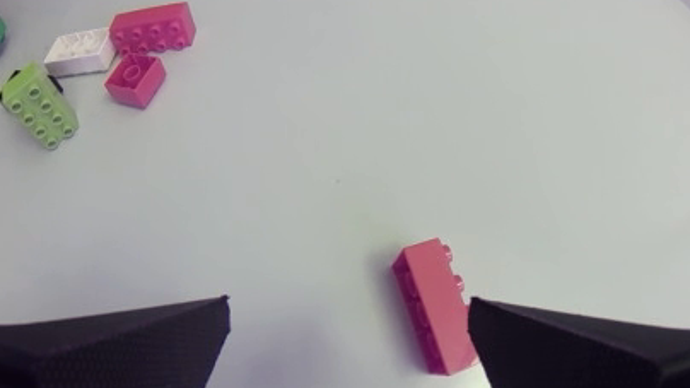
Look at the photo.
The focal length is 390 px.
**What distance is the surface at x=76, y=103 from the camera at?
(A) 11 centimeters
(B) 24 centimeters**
B

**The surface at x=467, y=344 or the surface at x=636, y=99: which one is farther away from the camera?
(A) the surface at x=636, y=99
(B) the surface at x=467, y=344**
A

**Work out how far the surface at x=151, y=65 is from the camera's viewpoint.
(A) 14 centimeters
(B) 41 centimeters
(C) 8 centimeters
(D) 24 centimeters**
D

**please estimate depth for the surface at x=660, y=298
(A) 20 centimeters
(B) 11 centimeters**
A

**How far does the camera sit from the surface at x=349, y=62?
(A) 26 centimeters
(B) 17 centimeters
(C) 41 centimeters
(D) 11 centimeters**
A

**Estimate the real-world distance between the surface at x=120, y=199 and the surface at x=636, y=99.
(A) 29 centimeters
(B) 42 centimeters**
B

